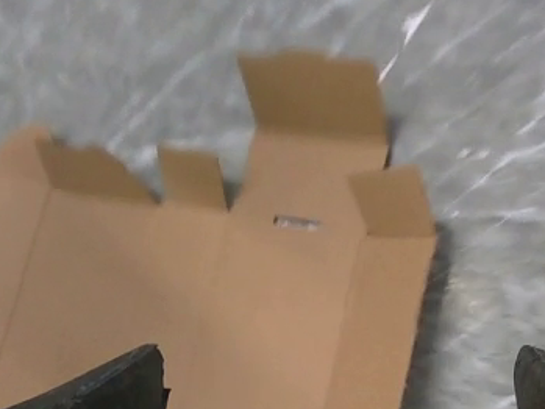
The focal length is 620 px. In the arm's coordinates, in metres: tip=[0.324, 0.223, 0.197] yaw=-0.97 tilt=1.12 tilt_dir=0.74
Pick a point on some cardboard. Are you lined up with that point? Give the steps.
Cardboard: at (277, 303)
Where the gripper would land, going straight down: (452, 397)
Gap right in the picture ≈ -0.099 m
Gap up in the picture ≈ 0.054 m
Picture right, in the arm's axes = (cos(yaw), sin(yaw)) = (cos(-0.97), sin(-0.97)) = (0.565, -0.825)
Picture up, in the arm's axes = (-sin(yaw), cos(yaw)) = (0.825, 0.565)
Move = gap right × picture right + gap up × picture up = -0.099 × (0.565, -0.825) + 0.054 × (0.825, 0.565) = (-0.011, 0.112) m
Target = tip + move = (0.324, 0.223) + (-0.011, 0.112) = (0.313, 0.335) m
Distance to move = √((-0.011)² + 0.112²) = 0.113 m
Lined up (within 0.02 m)? 0.113 ≥ 0.02, so no
